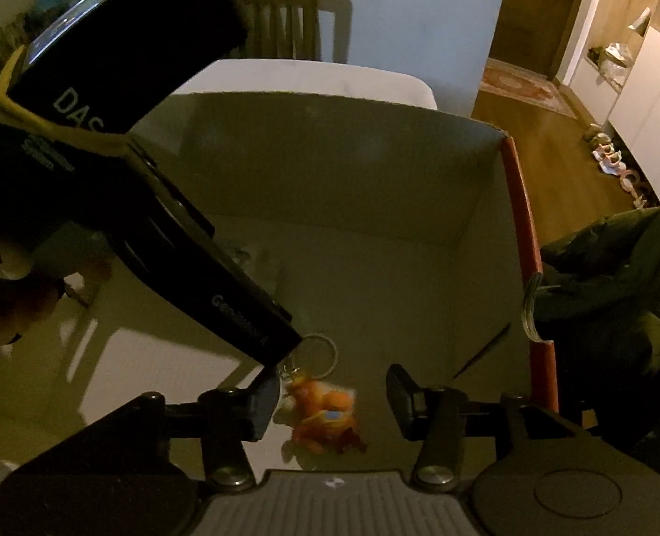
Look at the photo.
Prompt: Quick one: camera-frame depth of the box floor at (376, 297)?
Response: about 217 mm

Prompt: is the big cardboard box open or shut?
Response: open at the top

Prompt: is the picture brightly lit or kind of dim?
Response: it's kind of dim, with dark shadows over much of the scene.

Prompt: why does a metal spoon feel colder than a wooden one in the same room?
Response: metal conducts heat away from your hand faster than wood does.

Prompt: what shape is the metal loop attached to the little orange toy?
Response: round

